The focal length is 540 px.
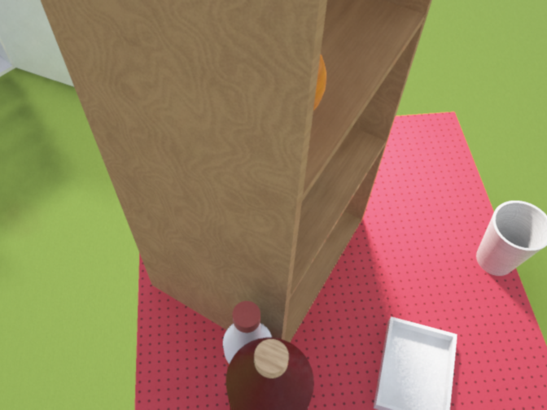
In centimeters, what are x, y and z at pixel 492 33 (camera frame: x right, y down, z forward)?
(84.3, -66.2, 212.6)

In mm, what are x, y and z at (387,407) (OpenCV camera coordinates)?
(152, 272, 731)

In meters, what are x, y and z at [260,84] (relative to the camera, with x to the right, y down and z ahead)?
(-0.009, -0.077, 0.344)

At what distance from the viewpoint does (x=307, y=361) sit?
54.3cm

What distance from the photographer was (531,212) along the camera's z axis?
816mm

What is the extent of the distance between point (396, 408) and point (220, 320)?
0.881ft

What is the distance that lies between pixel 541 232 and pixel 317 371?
0.387 meters

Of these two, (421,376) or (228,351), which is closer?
(228,351)

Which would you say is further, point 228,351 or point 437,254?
point 437,254

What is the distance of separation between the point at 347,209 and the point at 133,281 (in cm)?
83.3

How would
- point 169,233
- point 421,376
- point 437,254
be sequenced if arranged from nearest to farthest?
point 169,233, point 421,376, point 437,254

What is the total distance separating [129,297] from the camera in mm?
1491

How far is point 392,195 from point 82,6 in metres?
0.671

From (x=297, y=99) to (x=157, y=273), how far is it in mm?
506

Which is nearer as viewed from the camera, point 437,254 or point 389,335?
point 389,335

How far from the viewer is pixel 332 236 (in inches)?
34.84

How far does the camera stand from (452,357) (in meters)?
0.770

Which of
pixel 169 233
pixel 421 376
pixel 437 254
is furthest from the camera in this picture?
pixel 437 254

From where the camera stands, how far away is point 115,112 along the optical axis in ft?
1.559

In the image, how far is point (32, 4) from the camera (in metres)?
1.649

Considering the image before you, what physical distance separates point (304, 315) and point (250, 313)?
24.9 cm

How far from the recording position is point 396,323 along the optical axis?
80.3 cm

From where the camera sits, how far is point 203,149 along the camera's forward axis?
44.2cm
